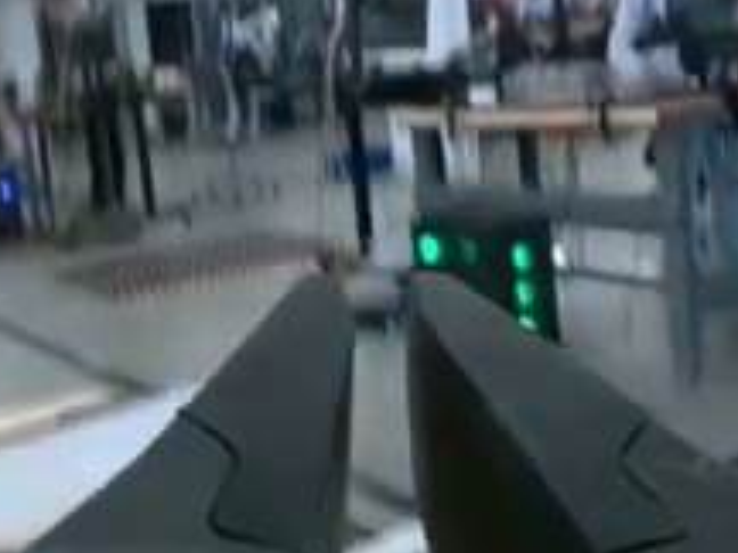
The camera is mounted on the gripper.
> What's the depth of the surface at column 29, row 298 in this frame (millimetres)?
Approximately 4319 mm.
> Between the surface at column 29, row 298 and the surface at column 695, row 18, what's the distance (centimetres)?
~266.6 cm
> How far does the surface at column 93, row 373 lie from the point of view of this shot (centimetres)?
That's 340.5 cm.
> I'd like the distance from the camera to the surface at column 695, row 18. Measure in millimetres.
Estimated at 3633 mm.
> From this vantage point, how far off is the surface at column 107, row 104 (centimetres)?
It's roughly 530.6 cm from the lens.
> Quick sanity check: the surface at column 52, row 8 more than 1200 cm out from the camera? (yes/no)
No
